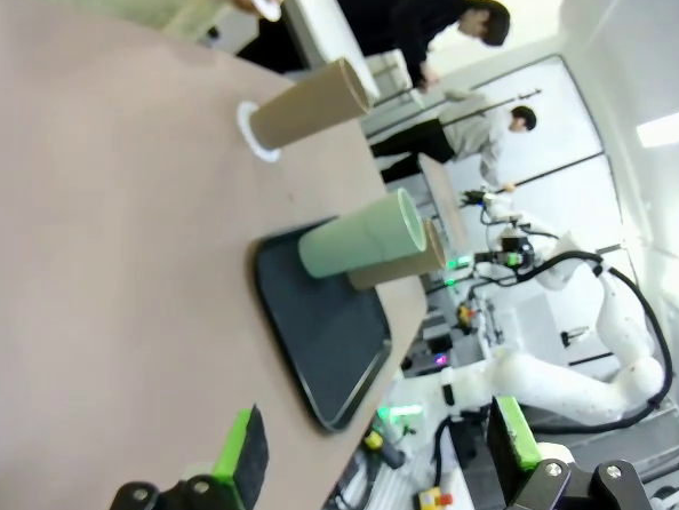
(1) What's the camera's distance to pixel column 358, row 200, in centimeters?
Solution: The camera is 89.1 cm from pixel column 358, row 200.
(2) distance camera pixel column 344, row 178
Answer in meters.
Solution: Looks like 0.857 m.
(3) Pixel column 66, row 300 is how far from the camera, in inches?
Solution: The depth is 9.8 in.
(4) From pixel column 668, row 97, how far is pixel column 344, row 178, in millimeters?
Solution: approx 3098 mm
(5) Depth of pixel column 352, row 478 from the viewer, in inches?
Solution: Approximately 29.6 in.
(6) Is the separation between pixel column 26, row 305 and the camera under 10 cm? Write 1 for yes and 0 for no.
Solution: 0
